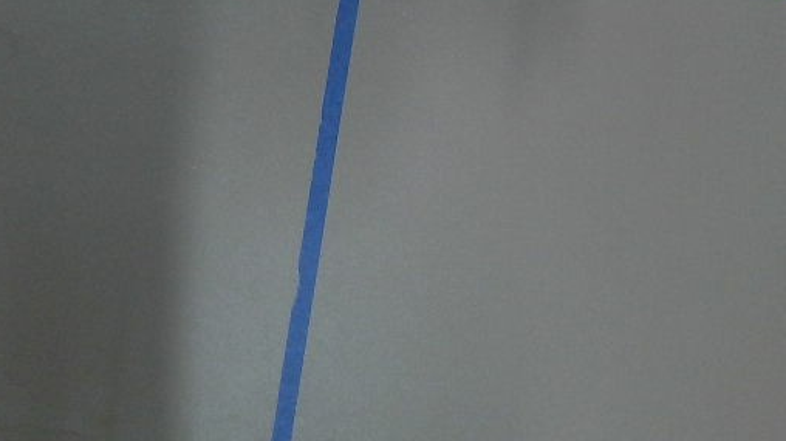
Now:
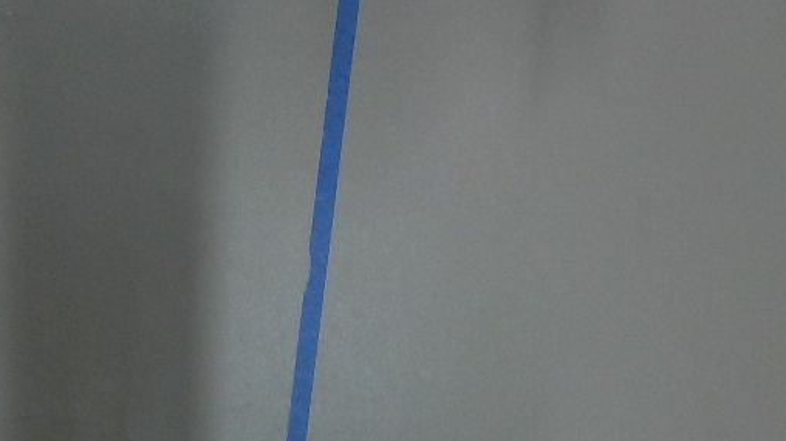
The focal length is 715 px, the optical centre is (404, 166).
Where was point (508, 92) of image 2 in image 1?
[491, 120]
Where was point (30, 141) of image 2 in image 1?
[29, 155]
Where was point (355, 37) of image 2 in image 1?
[348, 65]
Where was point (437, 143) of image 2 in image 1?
[423, 166]
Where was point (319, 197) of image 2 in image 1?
[309, 216]
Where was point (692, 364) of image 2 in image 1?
[657, 382]
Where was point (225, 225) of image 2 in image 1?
[217, 241]
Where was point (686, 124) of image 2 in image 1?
[655, 155]
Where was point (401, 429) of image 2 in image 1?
out of view
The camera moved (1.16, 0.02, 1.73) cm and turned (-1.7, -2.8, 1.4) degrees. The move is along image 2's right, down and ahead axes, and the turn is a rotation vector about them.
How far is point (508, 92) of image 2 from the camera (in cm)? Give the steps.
Same point in image 1: (491, 120)
Lens distortion: small
Corrected for the turn = (491, 120) rotated by (1.7, 2.8, -1.4) degrees = (526, 96)
Disparity in x = 526 - 508 = 18 px
Pixels from centre = 526 - 404 = 122 px
Depth = (focal length × move right - pixels from centre × move ahead) / disparity = (715 × 1.16 - 122 × 1.73) / 18 = (829.4 - 211.06) / 18 = 618.34 / 18 = 34.4 cm
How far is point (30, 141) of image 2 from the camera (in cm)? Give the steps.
Same point in image 1: (29, 155)
Lens distortion: small
Corrected for the turn = (29, 155) rotated by (1.7, 2.8, -1.4) degrees = (72, 143)
Disparity in x = 72 - 30 = 42 px
Pixels from centre = 72 - 404 = -332 px
Depth = (focal length × move right - pixels from centre × move ahead) / disparity = (715 × 1.16 - (-332) × 1.73) / 42 = (829.4 - (-574.36)) / 42 = 1403.76 / 42 = 33.4 cm
